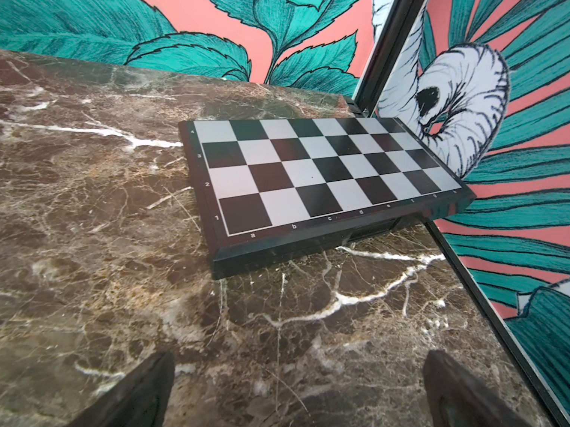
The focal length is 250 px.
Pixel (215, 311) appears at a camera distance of 0.170 m.
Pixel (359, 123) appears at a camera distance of 0.314 m.
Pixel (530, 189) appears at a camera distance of 0.244 m.
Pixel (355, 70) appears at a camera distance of 0.449 m.
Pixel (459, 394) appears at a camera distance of 0.071 m.
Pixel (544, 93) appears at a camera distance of 0.233 m.
